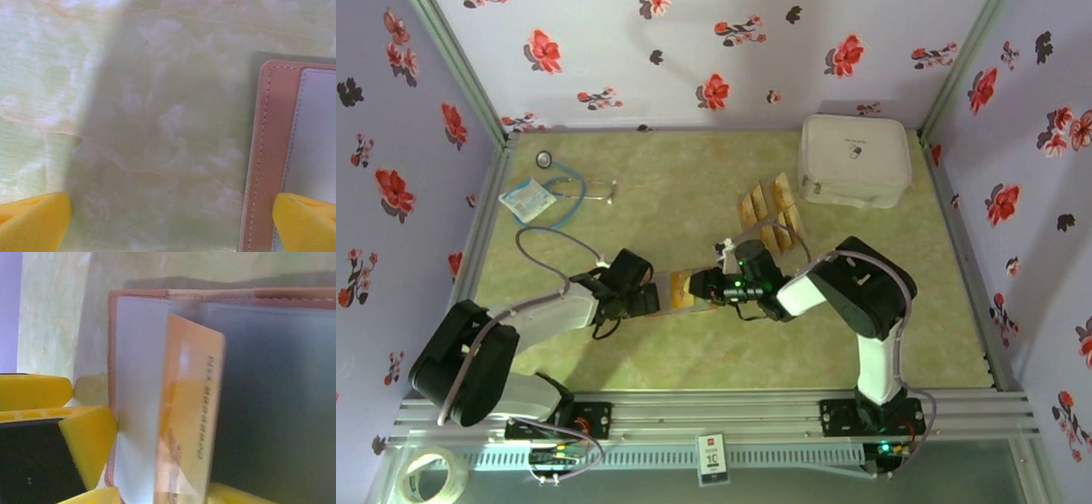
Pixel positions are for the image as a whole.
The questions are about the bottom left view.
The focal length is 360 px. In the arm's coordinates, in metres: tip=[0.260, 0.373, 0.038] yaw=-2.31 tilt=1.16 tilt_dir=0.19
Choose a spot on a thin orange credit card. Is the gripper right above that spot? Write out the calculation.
Thin orange credit card: pixel (187, 433)
Where the gripper would land: (175, 499)
Offset right in the image ≈ 0.009 m
Offset up in the image ≈ 0.018 m
Image right, in the arm's axes = (cos(yaw), sin(yaw)) = (cos(-2.31), sin(-2.31)) = (-0.674, -0.739)
Image up, in the arm's axes = (-sin(yaw), cos(yaw)) = (0.739, -0.674)
Move = offset right × image right + offset up × image up = 0.009 × (-0.674, -0.739) + 0.018 × (0.739, -0.674) = (0.007, -0.019) m
Goal = tip + move = (0.260, 0.373) + (0.007, -0.019) = (0.267, 0.354) m
Length of the move = √(0.007² + (-0.019)²) = 0.02025 m
Lined up (within 0.02 m)? 0.02025 ≥ 0.02, so no
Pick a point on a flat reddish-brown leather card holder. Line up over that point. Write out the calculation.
Flat reddish-brown leather card holder: pixel (269, 297)
Where the gripper would land: (175, 499)
Offset right in the image ≈ 0.017 m
Offset up in the image ≈ 0.054 m
Image right, in the arm's axes = (cos(yaw), sin(yaw)) = (cos(-2.31), sin(-2.31)) = (-0.674, -0.739)
Image up, in the arm's axes = (-sin(yaw), cos(yaw)) = (0.739, -0.674)
Move = offset right × image right + offset up × image up = 0.017 × (-0.674, -0.739) + 0.054 × (0.739, -0.674) = (0.028, -0.049) m
Goal = tip + move = (0.260, 0.373) + (0.028, -0.049) = (0.288, 0.324) m
Length of the move = √(0.028² + (-0.049)²) = 0.056 m
Lined up already (within 0.02 m)? 0.056 ≥ 0.02, so no
